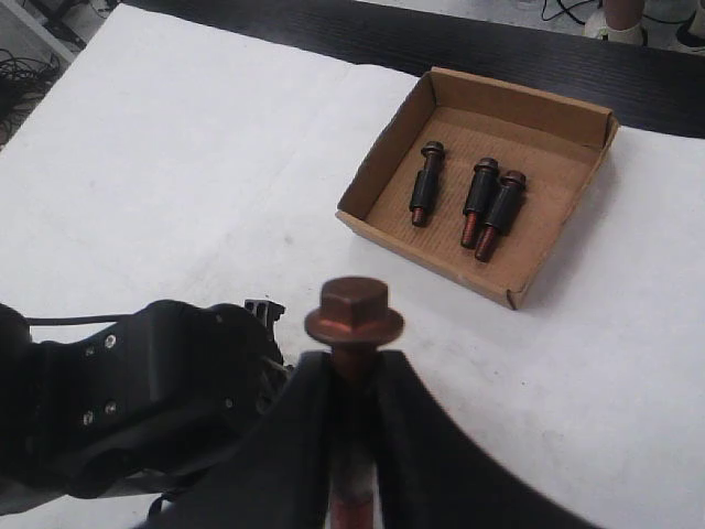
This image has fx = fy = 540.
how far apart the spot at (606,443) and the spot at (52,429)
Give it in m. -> 0.302 m.
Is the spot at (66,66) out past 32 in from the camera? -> Yes.
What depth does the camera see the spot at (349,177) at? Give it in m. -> 0.486 m.
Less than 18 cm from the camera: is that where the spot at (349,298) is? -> Yes.
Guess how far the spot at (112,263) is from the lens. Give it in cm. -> 54.6 cm.
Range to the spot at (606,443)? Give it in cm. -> 33.3 cm.
